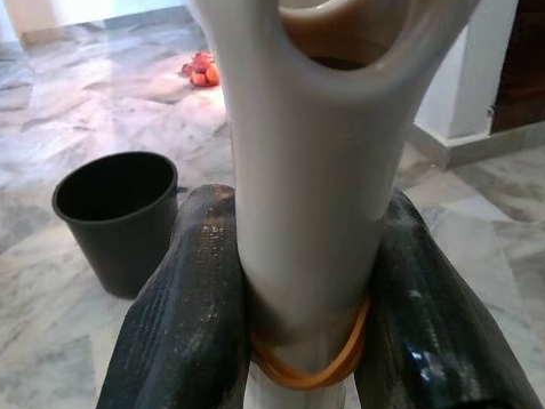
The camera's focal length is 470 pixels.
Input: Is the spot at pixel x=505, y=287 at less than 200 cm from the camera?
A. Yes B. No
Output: A
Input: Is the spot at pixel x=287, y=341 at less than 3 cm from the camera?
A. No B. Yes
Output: A
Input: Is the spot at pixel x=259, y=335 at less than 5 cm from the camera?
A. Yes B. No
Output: B
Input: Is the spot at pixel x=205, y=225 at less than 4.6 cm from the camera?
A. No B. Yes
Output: A
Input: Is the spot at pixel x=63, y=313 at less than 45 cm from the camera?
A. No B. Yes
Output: A
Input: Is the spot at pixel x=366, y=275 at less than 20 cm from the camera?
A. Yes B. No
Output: A
